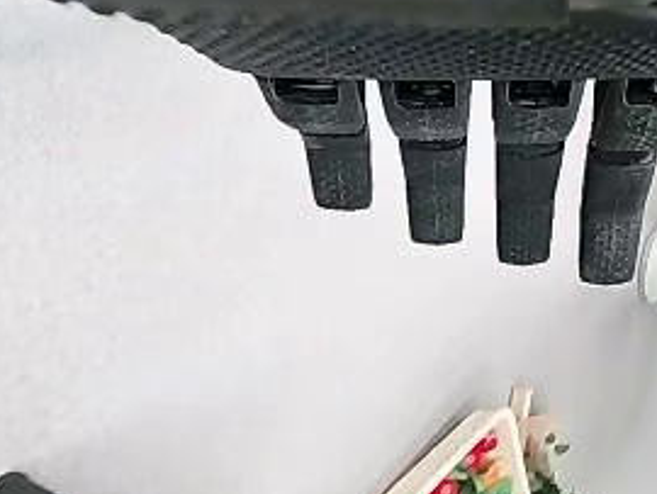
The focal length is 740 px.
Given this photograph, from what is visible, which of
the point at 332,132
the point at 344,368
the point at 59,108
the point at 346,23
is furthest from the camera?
the point at 344,368

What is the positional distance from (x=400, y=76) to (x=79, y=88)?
28.78 inches

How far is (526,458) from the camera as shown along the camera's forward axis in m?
1.54

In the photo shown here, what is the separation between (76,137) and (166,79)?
0.389 ft

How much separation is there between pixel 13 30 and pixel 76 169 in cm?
13.2

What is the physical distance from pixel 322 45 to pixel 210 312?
85.2 centimetres

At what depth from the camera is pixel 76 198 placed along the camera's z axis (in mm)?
795

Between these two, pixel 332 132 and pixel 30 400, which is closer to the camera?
pixel 332 132

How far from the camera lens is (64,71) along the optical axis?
2.522 feet

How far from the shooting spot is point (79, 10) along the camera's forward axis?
76.9 centimetres

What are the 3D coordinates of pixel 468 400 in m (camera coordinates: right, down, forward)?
(0.274, 0.301, 1.419)

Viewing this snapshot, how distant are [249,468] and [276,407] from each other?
88 millimetres

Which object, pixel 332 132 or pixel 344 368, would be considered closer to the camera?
pixel 332 132

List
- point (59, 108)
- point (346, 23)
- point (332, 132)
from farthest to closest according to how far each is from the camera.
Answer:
point (59, 108), point (332, 132), point (346, 23)

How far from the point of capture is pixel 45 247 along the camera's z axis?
0.78 meters

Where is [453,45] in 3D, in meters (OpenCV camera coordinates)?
(0.015, -0.024, 0.089)

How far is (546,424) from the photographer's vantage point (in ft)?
5.51

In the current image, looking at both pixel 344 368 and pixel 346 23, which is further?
pixel 344 368

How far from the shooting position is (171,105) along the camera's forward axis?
2.802 feet

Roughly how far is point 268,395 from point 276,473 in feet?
0.40

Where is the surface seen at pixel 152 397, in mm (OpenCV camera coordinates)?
(-198, 174, 891)

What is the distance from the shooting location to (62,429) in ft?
2.69

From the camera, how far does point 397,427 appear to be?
49.57 inches
